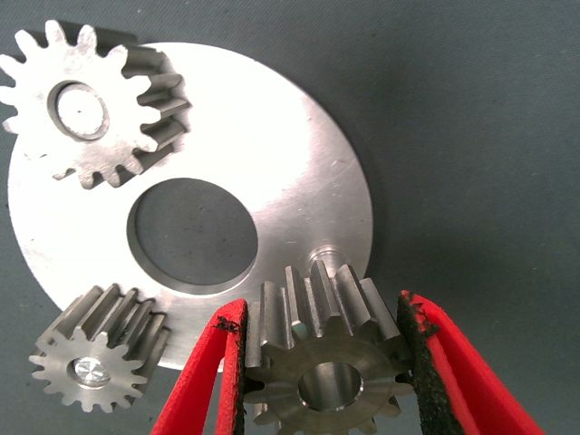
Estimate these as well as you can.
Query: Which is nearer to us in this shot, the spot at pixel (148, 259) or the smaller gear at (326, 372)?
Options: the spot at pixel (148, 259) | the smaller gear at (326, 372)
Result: the smaller gear at (326, 372)
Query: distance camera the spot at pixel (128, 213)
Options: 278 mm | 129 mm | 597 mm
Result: 129 mm
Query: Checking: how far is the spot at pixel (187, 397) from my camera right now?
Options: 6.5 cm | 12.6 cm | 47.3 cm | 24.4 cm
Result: 6.5 cm
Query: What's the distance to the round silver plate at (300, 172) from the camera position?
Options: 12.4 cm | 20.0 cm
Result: 12.4 cm
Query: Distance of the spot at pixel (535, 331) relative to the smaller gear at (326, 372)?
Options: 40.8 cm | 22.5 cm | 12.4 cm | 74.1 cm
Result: 12.4 cm
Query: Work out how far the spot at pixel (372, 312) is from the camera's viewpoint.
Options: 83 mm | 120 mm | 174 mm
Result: 83 mm
